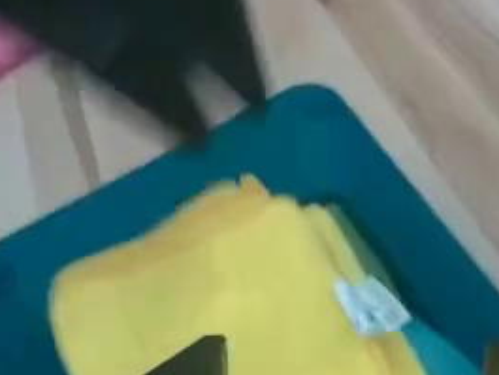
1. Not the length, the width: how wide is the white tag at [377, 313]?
0.8 inches, roughly.
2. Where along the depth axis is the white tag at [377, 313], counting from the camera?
The camera is 8.0 inches from the white tag at [377, 313].
